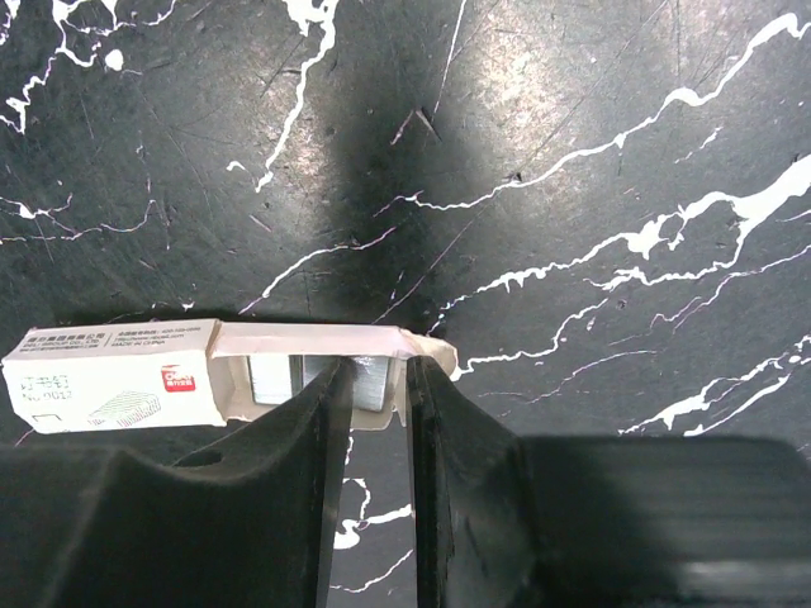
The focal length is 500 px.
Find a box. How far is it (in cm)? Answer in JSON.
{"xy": [216, 373], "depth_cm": 14.3}
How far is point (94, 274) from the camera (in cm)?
14.5
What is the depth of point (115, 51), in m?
0.117
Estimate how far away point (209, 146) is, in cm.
12.7
